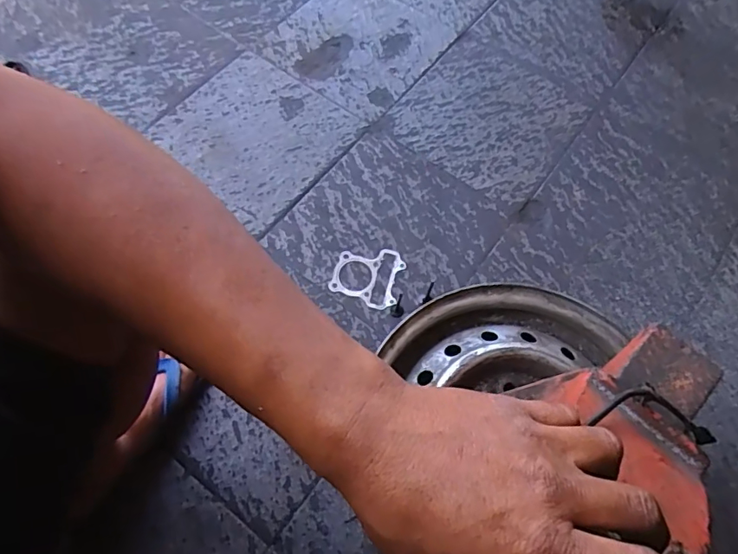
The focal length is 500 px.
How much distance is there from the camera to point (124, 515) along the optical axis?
0.596 metres

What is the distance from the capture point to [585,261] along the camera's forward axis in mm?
782

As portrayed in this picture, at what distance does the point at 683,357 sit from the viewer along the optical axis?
435 mm

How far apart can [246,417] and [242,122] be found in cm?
50.2

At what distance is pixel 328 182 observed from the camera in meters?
0.824

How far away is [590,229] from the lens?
0.805 meters

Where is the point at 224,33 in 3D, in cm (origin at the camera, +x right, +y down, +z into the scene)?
(-27.3, -46.2, 94.4)

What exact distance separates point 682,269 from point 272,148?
27.13 inches

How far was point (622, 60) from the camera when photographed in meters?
0.957

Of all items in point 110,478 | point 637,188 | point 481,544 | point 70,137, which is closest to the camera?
point 481,544

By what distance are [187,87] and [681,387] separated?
34.05 inches

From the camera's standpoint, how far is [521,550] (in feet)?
0.639

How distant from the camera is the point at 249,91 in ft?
2.967

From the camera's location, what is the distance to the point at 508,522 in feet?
0.648

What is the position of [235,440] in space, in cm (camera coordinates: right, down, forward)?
(-17.6, 21.4, 65.5)

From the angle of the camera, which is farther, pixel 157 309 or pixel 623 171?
pixel 623 171

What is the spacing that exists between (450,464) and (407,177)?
0.673 meters

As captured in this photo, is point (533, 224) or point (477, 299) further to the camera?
point (533, 224)

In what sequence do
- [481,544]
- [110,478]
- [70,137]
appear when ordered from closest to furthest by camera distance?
[481,544]
[70,137]
[110,478]

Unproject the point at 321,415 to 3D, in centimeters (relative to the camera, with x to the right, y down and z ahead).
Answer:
(-2.0, 5.9, 21.1)

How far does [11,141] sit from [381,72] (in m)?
0.799

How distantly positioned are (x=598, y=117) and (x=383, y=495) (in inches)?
34.81

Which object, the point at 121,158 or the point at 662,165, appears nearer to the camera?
the point at 121,158
